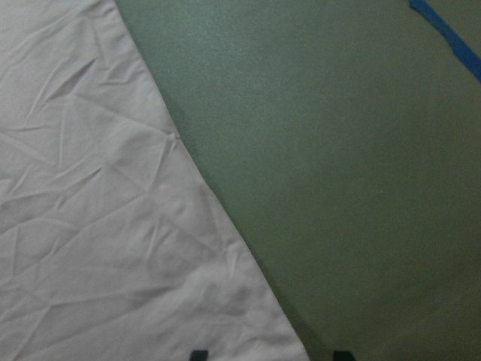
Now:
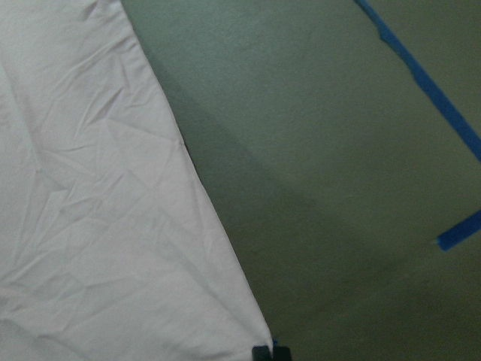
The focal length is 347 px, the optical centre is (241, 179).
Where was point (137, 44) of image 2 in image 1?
[114, 9]
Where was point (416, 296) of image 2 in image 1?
[471, 324]
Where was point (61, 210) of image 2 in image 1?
[4, 207]
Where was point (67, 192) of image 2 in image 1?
[13, 183]
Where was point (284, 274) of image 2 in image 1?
[295, 294]
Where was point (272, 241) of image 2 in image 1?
[279, 250]
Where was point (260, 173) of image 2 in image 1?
[264, 162]
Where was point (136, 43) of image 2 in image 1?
[113, 8]
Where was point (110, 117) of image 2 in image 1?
[75, 91]
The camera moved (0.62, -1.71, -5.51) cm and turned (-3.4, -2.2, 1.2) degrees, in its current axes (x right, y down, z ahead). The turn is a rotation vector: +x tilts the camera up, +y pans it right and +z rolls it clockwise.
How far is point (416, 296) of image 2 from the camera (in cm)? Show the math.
Same point in image 1: (471, 324)
Lens distortion: small
Corrected for the turn = (471, 324) rotated by (3.4, 2.2, -1.2) degrees = (488, 299)
Shift in x = 488 − 416 = 72 px
Pixels from centre = 488 − 241 = 247 px
Depth = (focal length × move right − pixels from centre × move ahead) ÷ shift = (347 × 0.62 − 247 × (-5.51)) ÷ 72 = (215.14 − (-1360.97)) ÷ 72 = 1576.11 ÷ 72 = 21.9 cm
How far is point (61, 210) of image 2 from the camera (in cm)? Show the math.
Same point in image 1: (4, 207)
Lens distortion: small
Corrected for the turn = (4, 207) rotated by (3.4, 2.2, -1.2) degrees = (24, 191)
Shift in x = 24 − 61 = -37 px
Pixels from centre = 24 − 241 = -217 px
Depth = (focal length × move right − pixels from centre × move ahead) ÷ shift = (347 × 0.62 − (-217) × (-5.51)) ÷ (-37) = (215.14 − 1195.67) ÷ (-37) = -980.53 ÷ (-37) = 26.5 cm
